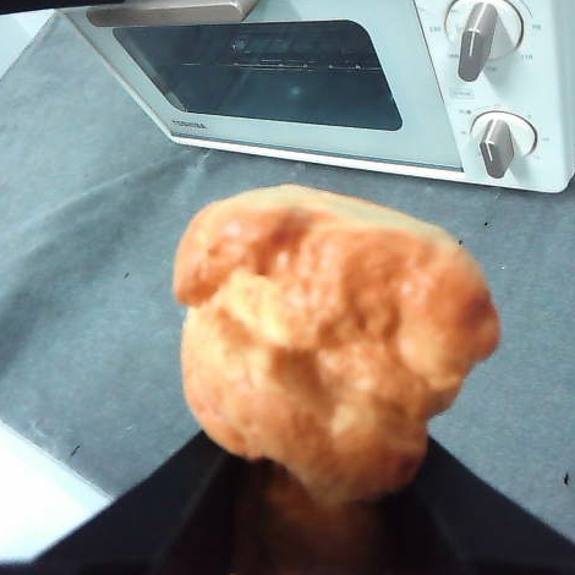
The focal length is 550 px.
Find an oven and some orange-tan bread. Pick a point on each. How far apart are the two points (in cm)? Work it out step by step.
Oven: at (395, 63), depth ≈ 31.1 cm
Orange-tan bread: at (329, 335), depth ≈ 7.8 cm
Offset in the image plane ≈ 13.8 cm
Depth offset = 31.1 - 7.8 = 23.3 cm
Distance = √(offset in the image plane² + depth offset²) = √(13.8² + 23.3²) = 27.1 cm
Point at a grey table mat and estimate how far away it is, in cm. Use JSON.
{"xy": [54, 231], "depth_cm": 59.3}
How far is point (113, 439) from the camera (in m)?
0.425
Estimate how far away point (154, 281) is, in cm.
49.2
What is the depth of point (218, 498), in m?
0.090
